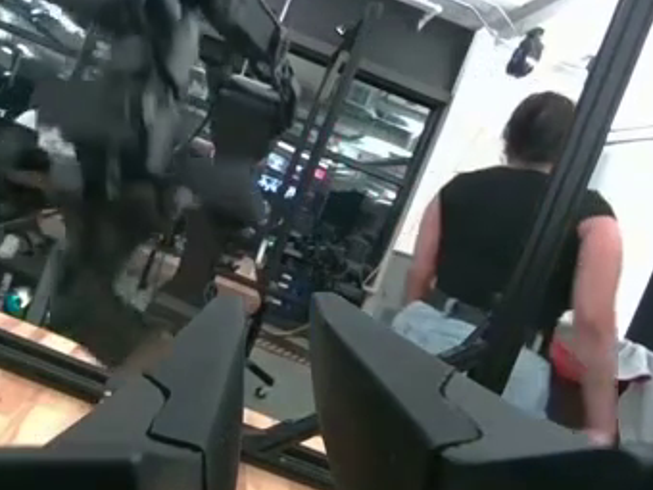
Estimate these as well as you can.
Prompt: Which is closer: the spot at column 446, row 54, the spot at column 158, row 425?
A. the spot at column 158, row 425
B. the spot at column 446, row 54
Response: A

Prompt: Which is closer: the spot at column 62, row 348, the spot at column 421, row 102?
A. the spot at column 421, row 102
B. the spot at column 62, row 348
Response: B

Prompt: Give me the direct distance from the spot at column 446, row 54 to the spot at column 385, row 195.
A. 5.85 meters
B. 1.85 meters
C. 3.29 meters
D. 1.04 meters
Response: D

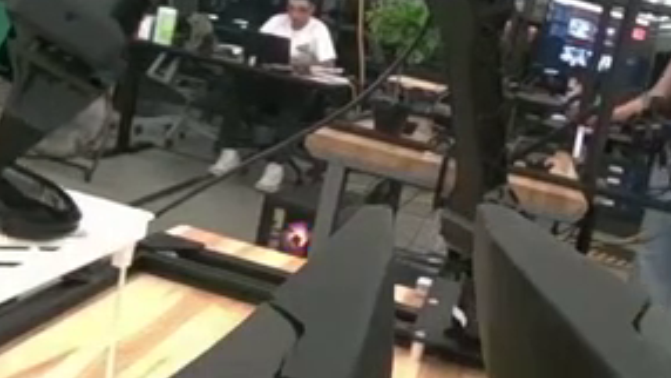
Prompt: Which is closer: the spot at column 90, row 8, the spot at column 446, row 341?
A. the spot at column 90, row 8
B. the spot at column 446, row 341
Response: A

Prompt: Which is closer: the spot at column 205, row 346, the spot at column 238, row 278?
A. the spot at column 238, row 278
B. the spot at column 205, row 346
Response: B

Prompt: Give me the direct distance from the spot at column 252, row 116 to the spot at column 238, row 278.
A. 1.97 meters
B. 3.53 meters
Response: B

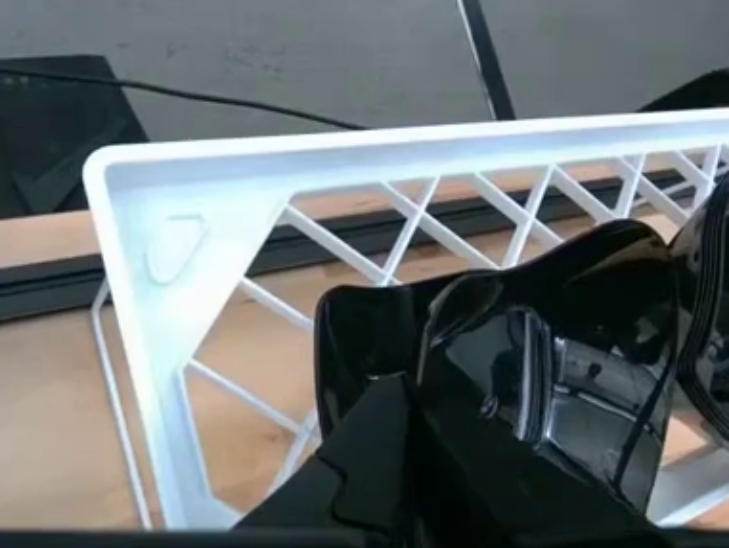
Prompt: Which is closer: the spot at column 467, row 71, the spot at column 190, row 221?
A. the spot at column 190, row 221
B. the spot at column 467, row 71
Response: A

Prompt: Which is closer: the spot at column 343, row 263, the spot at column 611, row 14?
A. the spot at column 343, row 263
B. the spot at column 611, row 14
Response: A

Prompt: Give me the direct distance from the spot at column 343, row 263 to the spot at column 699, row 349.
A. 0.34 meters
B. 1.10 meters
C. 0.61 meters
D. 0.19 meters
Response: D

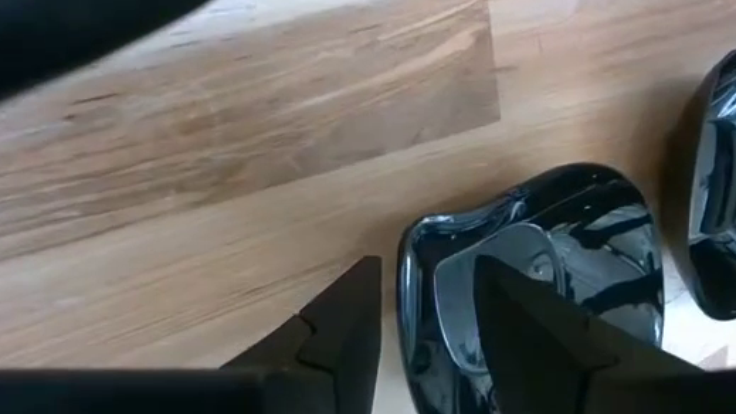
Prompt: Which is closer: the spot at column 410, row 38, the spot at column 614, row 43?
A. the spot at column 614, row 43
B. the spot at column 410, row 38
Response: B

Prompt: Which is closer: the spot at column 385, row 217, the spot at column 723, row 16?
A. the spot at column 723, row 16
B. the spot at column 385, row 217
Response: B

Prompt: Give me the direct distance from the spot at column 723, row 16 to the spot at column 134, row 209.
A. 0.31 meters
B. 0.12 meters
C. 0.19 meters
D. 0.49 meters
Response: C

